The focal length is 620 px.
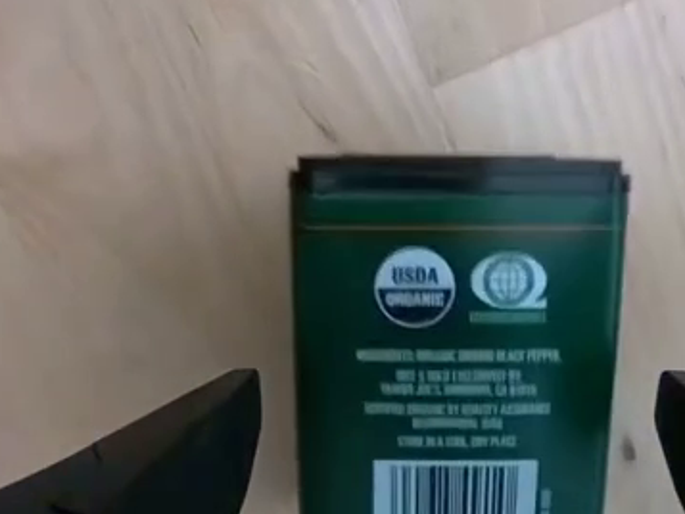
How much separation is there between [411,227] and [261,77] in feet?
0.168

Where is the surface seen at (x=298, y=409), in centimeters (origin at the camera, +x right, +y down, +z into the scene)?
(-0.7, 2.6, 10.6)

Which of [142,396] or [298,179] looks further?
[142,396]

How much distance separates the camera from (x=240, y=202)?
0.438 feet

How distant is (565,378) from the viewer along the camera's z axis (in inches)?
3.95

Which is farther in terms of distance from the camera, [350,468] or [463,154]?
[463,154]

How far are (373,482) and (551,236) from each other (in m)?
0.052

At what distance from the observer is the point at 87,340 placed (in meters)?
0.141

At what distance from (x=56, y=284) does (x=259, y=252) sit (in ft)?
0.148

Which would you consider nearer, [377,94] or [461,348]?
[461,348]

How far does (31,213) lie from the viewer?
0.452ft

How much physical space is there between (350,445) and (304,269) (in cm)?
3.1

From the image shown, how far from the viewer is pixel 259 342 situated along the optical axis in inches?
5.43

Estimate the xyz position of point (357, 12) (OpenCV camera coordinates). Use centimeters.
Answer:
(0.3, -4.9, 12.6)

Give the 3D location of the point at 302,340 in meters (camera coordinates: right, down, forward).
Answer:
(-0.006, 0.014, 0.104)

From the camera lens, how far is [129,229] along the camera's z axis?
0.448 ft

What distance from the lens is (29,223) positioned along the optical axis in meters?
0.138

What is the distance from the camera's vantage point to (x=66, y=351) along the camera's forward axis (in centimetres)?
14.2

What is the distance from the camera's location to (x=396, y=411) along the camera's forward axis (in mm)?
104

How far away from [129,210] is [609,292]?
0.319 feet

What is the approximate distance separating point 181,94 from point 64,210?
3.5 centimetres
